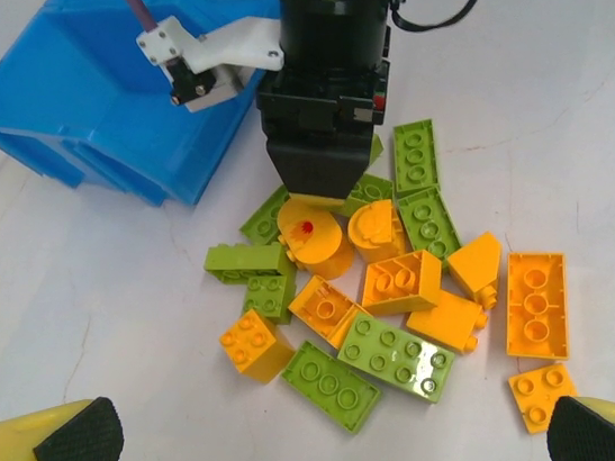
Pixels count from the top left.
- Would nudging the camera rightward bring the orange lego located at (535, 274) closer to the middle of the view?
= yes
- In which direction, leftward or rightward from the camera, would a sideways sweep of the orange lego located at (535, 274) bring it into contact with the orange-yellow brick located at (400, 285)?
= leftward
